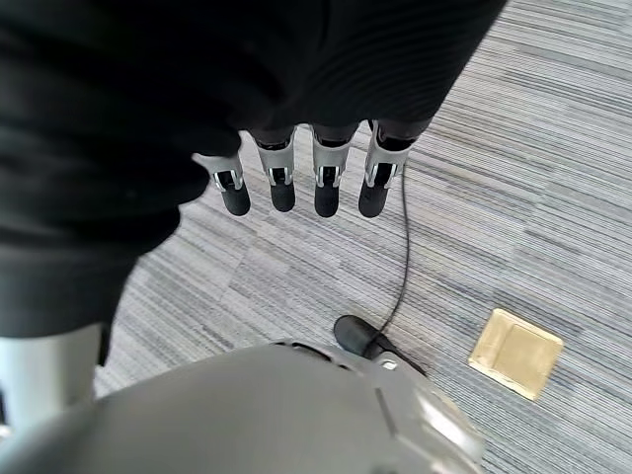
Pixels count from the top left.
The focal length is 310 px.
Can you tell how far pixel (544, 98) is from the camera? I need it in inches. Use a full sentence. Pixel (544, 98) appears at a camera distance of 22.4 inches.
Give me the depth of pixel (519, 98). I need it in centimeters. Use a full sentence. From the viewpoint of this photo, pixel (519, 98) is 57.8 centimeters away.
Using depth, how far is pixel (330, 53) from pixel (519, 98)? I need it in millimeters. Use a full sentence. As the crow flies, pixel (330, 53) to pixel (519, 98) is 691 millimeters.
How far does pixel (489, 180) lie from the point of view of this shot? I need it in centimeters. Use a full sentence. Seen from the camera, pixel (489, 180) lies at a depth of 56.7 centimeters.
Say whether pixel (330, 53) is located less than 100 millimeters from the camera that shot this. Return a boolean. true
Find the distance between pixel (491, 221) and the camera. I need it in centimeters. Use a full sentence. The camera is separated from pixel (491, 221) by 55.5 centimeters.
